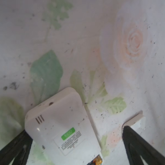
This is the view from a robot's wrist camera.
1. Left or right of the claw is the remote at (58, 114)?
Left for the remote at (58, 114).
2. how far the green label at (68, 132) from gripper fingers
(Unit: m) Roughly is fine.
The gap is 0.01 meters.
